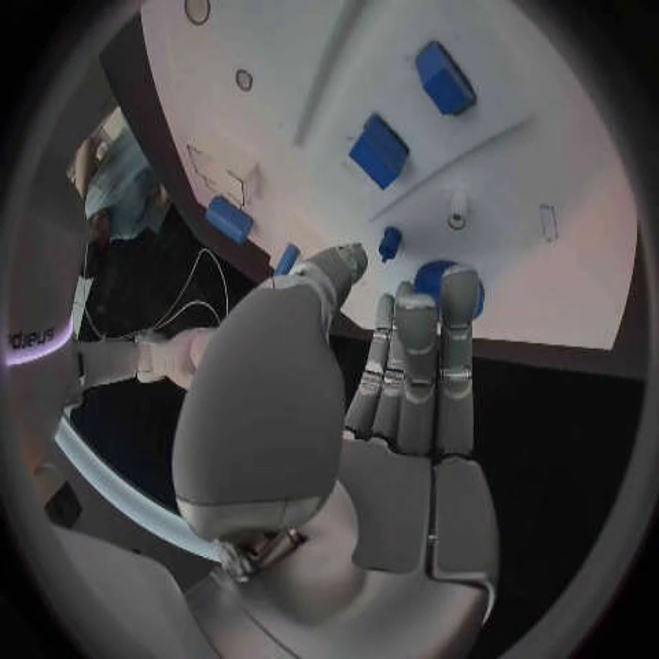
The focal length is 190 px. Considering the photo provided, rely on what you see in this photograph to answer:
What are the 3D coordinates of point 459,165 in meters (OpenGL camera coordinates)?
(0.060, 0.062, -0.064)

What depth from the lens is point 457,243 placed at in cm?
10.2

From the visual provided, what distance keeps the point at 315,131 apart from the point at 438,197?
0.254 feet

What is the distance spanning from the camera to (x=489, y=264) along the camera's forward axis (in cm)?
9.6

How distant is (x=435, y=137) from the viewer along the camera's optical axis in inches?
2.18

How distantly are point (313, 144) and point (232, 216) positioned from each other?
0.167 m

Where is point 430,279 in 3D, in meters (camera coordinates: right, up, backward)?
(0.073, 0.030, -0.128)

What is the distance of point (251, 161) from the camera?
130mm

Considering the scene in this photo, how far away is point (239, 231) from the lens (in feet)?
0.708

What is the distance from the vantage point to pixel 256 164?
13.1 cm

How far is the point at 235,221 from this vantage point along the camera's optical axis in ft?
0.691

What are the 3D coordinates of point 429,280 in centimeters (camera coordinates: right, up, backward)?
(7.3, 3.0, -12.9)

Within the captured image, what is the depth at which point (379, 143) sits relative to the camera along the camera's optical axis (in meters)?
0.062

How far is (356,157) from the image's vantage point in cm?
6.8
